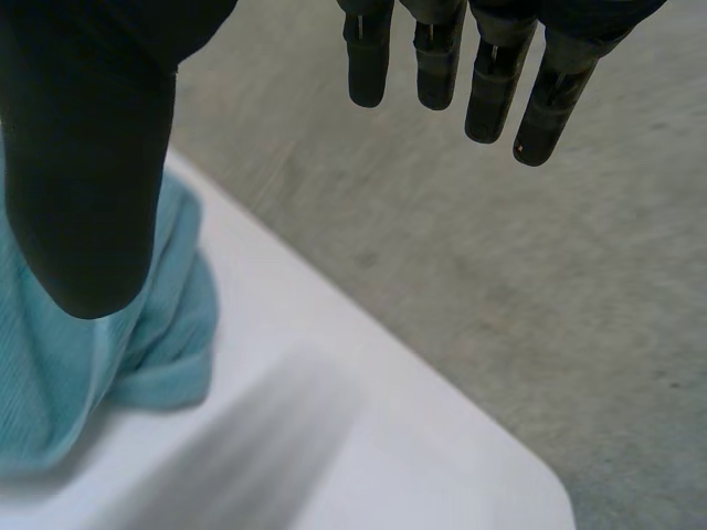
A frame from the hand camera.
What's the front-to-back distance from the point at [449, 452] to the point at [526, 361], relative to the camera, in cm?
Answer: 9.4 centimetres
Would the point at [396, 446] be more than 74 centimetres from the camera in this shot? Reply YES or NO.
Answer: NO
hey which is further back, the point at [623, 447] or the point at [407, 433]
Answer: The point at [623, 447]
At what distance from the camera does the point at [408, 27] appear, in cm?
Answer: 60.0 centimetres
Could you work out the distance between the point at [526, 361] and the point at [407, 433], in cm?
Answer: 22.8 centimetres
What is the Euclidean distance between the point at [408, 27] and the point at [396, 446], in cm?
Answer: 54.7 centimetres
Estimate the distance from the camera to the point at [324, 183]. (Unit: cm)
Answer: 68.5 centimetres
